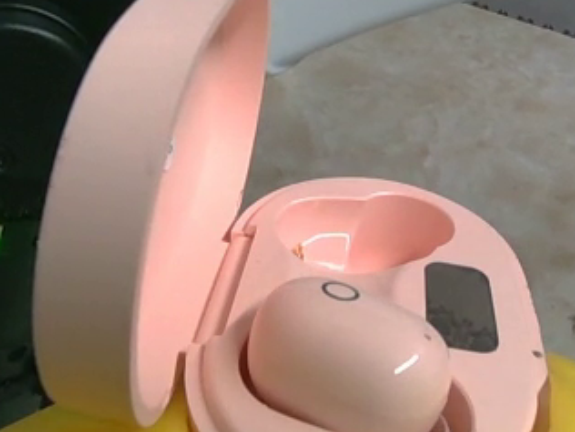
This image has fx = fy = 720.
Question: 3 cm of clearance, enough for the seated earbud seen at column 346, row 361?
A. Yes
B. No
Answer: A. Yes

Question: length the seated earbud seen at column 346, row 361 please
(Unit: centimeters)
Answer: 2.0 cm

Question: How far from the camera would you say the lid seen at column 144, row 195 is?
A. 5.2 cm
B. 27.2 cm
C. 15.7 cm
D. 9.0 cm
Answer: A. 5.2 cm

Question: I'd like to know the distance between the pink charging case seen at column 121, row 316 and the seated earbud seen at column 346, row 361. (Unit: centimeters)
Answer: 2.3 cm

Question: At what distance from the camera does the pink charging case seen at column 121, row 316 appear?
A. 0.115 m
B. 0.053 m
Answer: B. 0.053 m

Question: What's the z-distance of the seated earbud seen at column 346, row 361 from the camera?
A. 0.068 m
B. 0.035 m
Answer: A. 0.068 m

